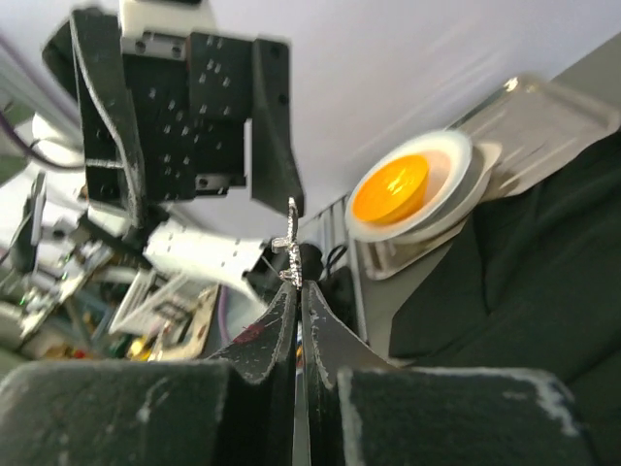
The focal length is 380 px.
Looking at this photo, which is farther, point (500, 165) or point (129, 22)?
point (500, 165)

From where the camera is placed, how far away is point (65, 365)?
0.112 ft

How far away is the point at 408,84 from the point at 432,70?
4.3cm

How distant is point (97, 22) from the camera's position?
182 mm

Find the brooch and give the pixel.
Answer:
(289,244)

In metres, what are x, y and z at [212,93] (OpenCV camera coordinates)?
(-0.057, -0.083, 0.220)

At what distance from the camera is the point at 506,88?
23.70 inches

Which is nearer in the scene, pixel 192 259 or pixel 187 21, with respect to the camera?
pixel 187 21

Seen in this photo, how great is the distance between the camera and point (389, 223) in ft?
1.683

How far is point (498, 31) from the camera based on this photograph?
22.85 inches

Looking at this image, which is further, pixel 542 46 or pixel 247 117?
pixel 542 46

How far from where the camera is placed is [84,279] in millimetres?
2698

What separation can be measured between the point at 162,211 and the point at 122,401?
576mm

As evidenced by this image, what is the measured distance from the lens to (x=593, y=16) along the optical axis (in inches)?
22.17

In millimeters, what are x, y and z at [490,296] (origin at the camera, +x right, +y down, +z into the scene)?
(184, 62, 386)

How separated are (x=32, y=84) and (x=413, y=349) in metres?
0.732

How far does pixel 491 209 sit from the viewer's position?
17.41 inches

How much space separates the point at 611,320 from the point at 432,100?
1.532 feet
